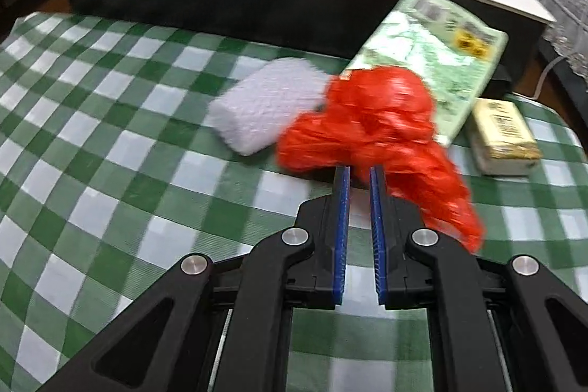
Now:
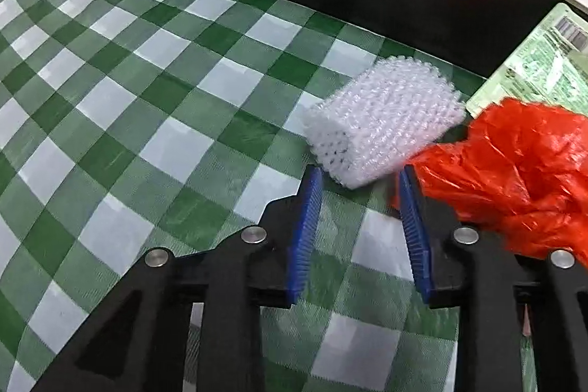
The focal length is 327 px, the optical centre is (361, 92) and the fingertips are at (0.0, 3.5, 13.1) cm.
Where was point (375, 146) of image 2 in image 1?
[253, 120]
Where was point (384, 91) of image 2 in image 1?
[260, 83]
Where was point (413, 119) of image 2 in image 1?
[284, 98]
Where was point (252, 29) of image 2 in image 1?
[177, 60]
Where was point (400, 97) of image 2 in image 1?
[272, 85]
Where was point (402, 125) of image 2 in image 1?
[274, 103]
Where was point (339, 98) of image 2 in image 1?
[229, 93]
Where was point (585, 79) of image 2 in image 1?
[444, 44]
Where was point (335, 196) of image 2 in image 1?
[239, 164]
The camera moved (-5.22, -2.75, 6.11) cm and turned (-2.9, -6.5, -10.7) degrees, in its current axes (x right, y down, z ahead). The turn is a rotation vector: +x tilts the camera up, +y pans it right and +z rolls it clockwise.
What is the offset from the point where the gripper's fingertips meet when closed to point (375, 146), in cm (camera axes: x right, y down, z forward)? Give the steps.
In image 1: (253, 120)
Lens distortion: small
Without the rotation = (253, 120) rotated by (2.9, 6.5, 10.7) degrees = (291, 86)
Parallax in x = 291 - 375 = -84 px
Pixels from centre = 291 - 361 = -70 px
Depth = (focal length · move right - pixels from centre · move ahead) / parallax = (327 · (-5.22) - (-70) · 6.11) / (-84) = (-1706.94 - (-427.7)) / (-84) = -1279.24 / (-84) = 15.2 cm
Right of the camera = (x - centre x) · depth / focal length = (375 - 361) · 15.2 / 327 = 0.7 cm
Down from the camera = (y - centre y) · depth / focal length = (146 - 92) · 15.2 / 327 = 2.5 cm
From the fingertips = (right, down, depth) - fingertips = (0.7, 2.5, 15.2) - (0.0, 3.5, 13.1) = (0.7, -1.0, 2.1) cm
Between the fingers? no
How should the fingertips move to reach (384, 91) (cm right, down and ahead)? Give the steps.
In image 1: (260, 83)
Lens distortion: small
Without the rotation = (260, 83) rotated by (2.9, 6.5, 10.7) degrees = (304, 52)
Parallax in x = 304 - 384 = -80 px
Pixels from centre = 304 - 361 = -57 px
Depth = (focal length · move right - pixels from centre · move ahead) / parallax = (327 · (-5.22) - (-57) · 6.11) / (-80) = (-1706.94 - (-348.27)) / (-80) = -1358.67 / (-80) = 17.0 cm
Right of the camera = (x - centre x) · depth / focal length = (384 - 361) · 17.0 / 327 = 1.2 cm
Down from the camera = (y - centre y) · depth / focal length = (91 - 92) · 17.0 / 327 = -0.1 cm
From the fingertips = (right, down, depth) - fingertips = (1.2, -0.1, 17.0) - (0.0, 3.5, 13.1) = (1.2, -3.6, 3.9) cm
Between the fingers? no
